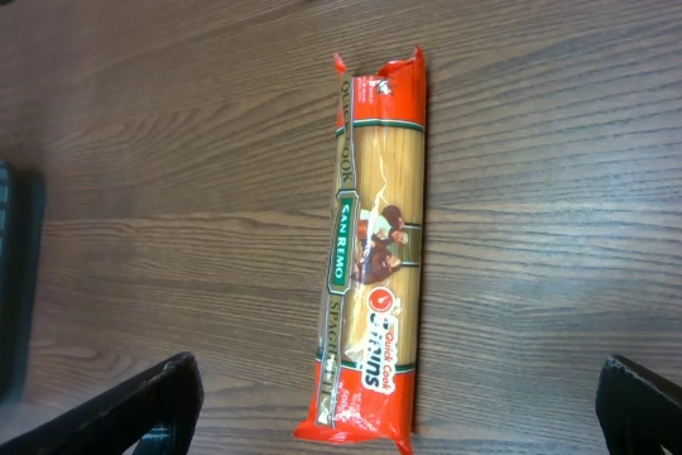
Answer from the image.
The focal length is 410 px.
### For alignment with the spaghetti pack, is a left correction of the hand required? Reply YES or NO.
YES

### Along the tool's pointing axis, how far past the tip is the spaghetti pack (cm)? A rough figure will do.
14 cm

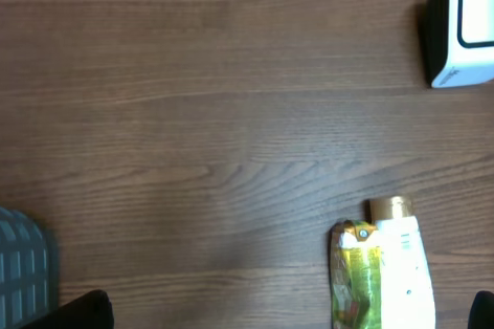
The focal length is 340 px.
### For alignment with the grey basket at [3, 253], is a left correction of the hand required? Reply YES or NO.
YES

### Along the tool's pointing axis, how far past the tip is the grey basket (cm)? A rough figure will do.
16 cm

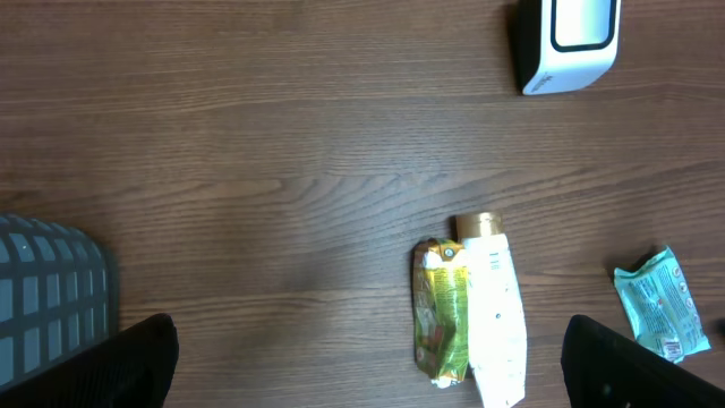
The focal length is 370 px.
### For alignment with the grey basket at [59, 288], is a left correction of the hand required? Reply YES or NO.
YES

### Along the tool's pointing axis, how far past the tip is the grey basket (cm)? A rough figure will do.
15 cm

